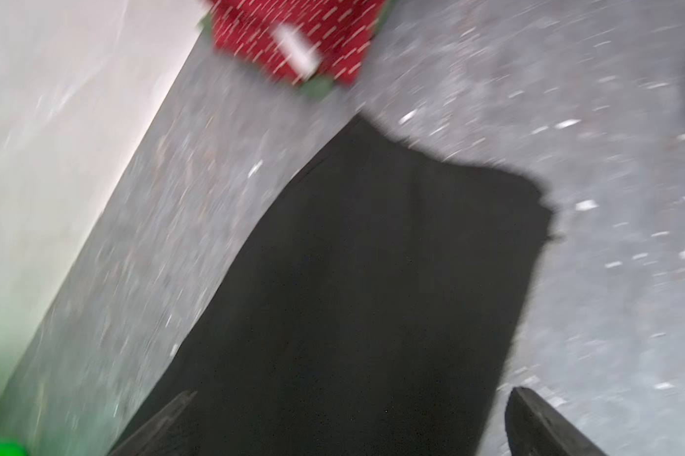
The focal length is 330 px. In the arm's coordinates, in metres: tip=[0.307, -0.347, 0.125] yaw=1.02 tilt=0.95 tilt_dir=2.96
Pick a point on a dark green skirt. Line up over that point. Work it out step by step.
Dark green skirt: at (317, 88)
Going straight down, the gripper lands at: (443, 396)
Error right in the image ≈ -0.085 m
Error up in the image ≈ 0.233 m
Image right, in the arm's axes = (cos(yaw), sin(yaw)) = (cos(1.02), sin(1.02)) = (0.523, 0.852)
Image up, in the arm's axes = (-sin(yaw), cos(yaw)) = (-0.852, 0.523)
Move = error right × image right + error up × image up = -0.085 × (0.523, 0.852) + 0.233 × (-0.852, 0.523) = (-0.243, 0.049) m
New position = tip + move = (0.307, -0.347) + (-0.243, 0.049) = (0.064, -0.298) m
Distance to move = √((-0.243)² + 0.049²) = 0.248 m
Already lined up (within 0.02 m)? 0.248 ≥ 0.02, so no
